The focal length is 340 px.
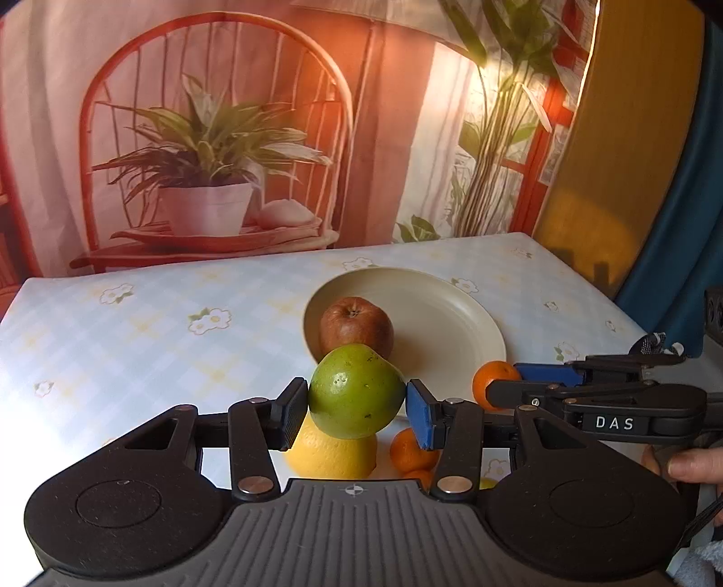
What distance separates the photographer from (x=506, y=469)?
232 mm

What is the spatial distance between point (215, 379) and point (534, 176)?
2.348 ft

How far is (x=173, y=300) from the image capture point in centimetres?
33.6

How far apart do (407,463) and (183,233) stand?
446 millimetres

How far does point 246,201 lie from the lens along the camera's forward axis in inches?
18.30

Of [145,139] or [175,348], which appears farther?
[145,139]

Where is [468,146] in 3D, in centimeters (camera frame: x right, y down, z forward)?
(20.5, -28.5, 54.0)

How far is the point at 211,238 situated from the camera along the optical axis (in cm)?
48.1

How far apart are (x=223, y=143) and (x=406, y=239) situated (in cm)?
38.2

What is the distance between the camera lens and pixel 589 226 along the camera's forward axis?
2.190ft

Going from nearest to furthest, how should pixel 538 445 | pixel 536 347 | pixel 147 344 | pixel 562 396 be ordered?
pixel 538 445 → pixel 562 396 → pixel 147 344 → pixel 536 347

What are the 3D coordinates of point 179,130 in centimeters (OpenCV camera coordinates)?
(-23.3, -23.2, 36.4)

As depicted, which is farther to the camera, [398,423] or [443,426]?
[398,423]

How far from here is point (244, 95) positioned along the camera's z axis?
36.5cm

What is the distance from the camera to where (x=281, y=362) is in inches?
11.57

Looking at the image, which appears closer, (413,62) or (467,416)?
(467,416)

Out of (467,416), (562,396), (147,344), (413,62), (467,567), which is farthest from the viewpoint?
(413,62)

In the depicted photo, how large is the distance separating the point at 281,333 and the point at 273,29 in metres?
0.378

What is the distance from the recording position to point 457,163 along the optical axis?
556 mm

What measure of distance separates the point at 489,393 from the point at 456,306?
0.168 meters

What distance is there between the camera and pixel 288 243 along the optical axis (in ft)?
1.755

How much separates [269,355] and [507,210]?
597mm

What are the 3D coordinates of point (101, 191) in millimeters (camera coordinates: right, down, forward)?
(-367, -164, 370)
